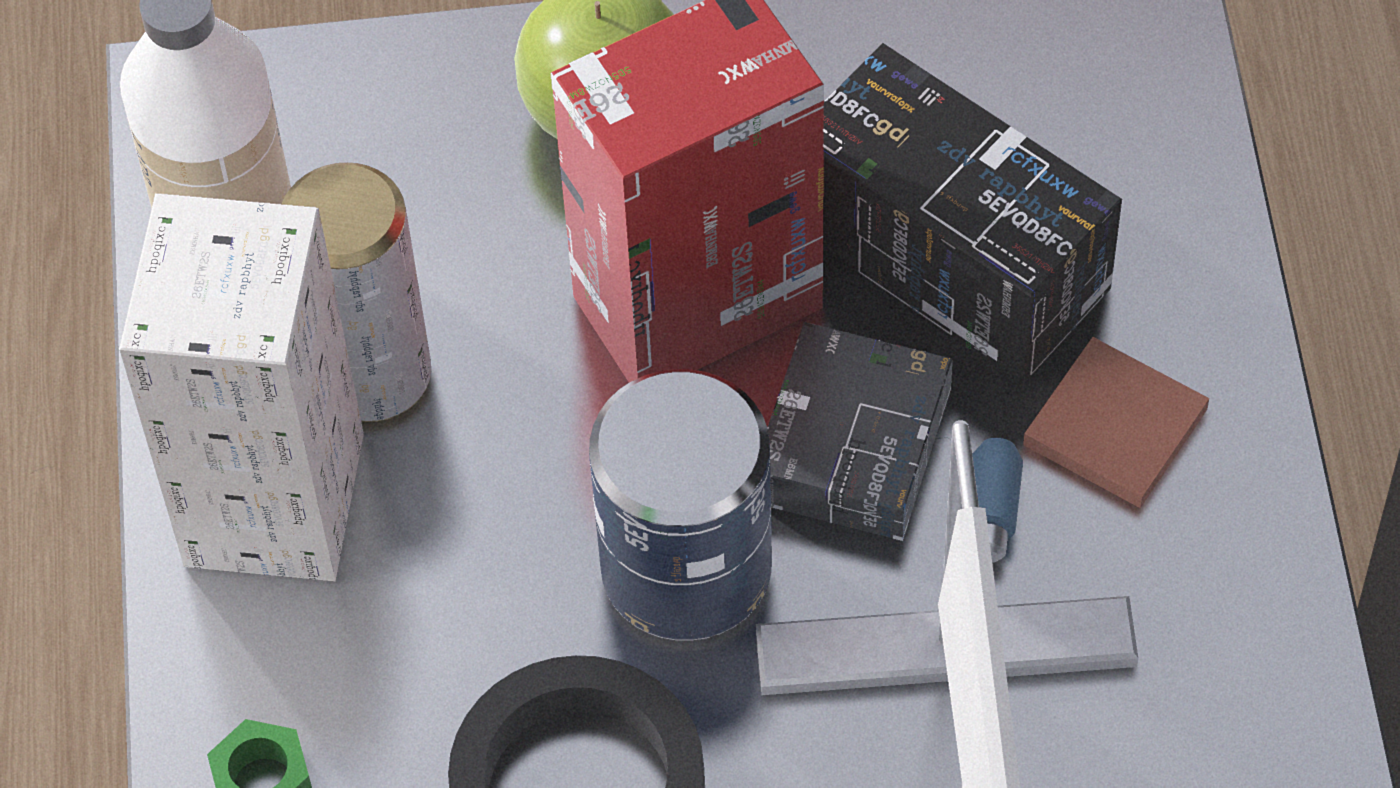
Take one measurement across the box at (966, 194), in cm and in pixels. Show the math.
True size ≈ 9.5 cm
Edge pixels: (897, 298), (1012, 128)
Apparent size = √((1012 - 897)² + (298 - 128)²) = 205 px
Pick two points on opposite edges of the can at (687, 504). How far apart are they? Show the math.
True size ≈ 7.2 cm
Edge pixels: (594, 507), (770, 502)
Apparent size = √((770 - 594)² + (507 - 502)²) = 176 px
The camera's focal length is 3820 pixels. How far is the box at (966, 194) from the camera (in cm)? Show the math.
Distance from the camera = focal length · true size / apparent size = 3820 · 9.5 / 205 = 177.0 cm
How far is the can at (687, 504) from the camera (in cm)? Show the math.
Distance from the camera = focal length · true size / apparent size = 3820 · 7.2 / 176 = 156.3 cm
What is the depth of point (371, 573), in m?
1.66
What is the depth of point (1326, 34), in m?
2.71
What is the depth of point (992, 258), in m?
1.64
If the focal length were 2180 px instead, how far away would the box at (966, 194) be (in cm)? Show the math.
Distance from the camera = focal length · true size / apparent size = 2180 · 9.5 / 205 = 101.0 cm
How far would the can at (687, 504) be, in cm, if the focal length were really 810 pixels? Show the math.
Distance from the camera = focal length · true size / apparent size = 810 · 7.2 / 176 = 33.1 cm
